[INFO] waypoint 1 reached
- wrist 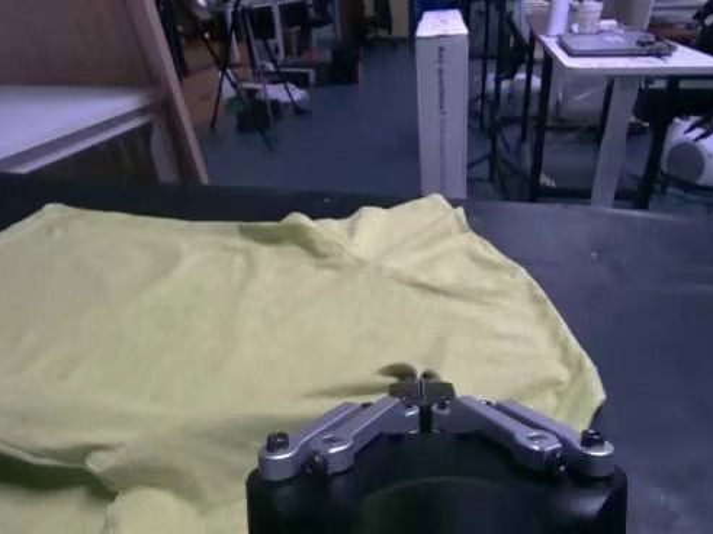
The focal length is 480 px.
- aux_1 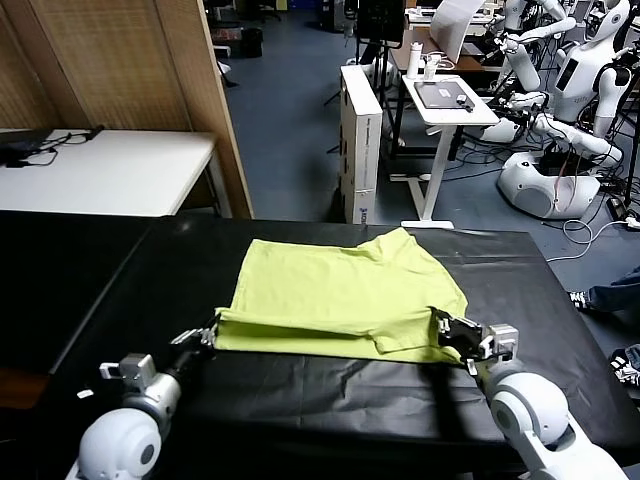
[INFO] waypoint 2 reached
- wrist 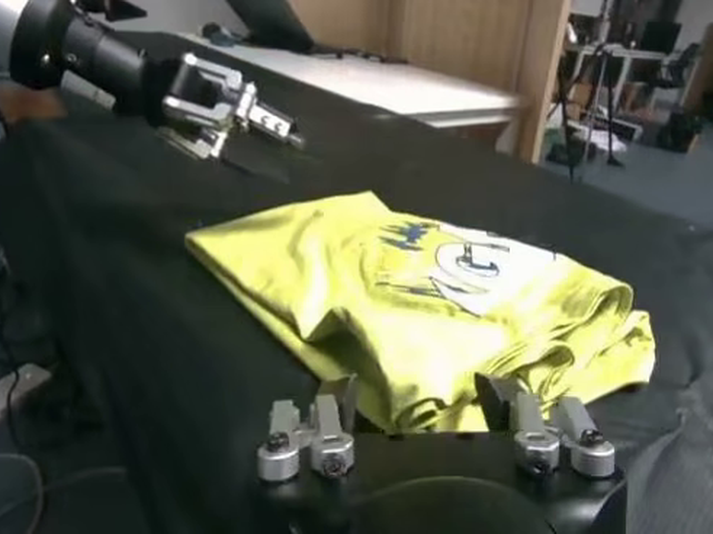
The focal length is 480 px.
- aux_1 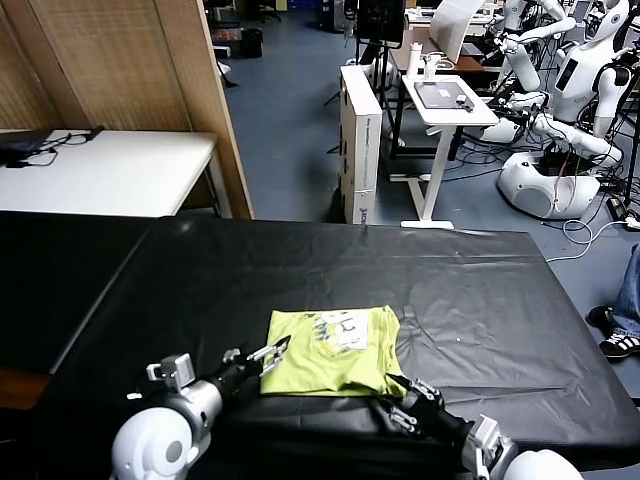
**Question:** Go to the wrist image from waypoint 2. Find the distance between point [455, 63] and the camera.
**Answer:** 1.71 m

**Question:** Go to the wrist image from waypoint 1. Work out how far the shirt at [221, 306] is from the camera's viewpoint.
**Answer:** 0.39 m

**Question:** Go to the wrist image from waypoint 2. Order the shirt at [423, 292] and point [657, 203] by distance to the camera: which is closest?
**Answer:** The shirt at [423, 292]

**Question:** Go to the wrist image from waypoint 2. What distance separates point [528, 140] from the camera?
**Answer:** 1.26 m

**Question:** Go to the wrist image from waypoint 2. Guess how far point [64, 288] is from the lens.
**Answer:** 0.40 m

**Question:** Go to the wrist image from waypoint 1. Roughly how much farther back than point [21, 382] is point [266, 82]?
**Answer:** 4.17 m

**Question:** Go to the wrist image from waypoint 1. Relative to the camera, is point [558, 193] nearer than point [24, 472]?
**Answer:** Nope

